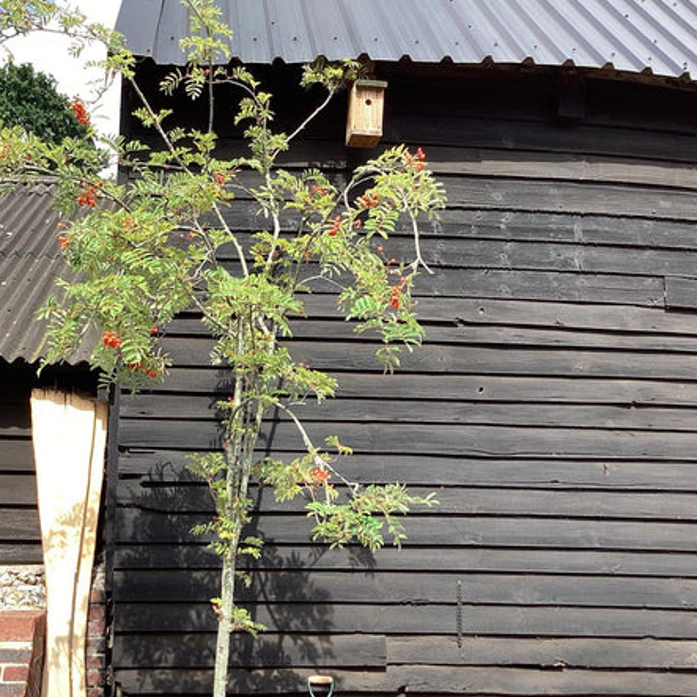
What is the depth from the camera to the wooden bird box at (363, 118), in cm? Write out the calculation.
Edges: (369, 79), (362, 148)
Real span across the view ≈ 37.0 cm
Span in pixels = √((369 - 362)² + (148 - 79)²) = 69 px
Focal length ≈ 970 px
Distance from the camera = focal length × real span / span in pixels = 970 × 37.0 / 69 = 520.1 cm
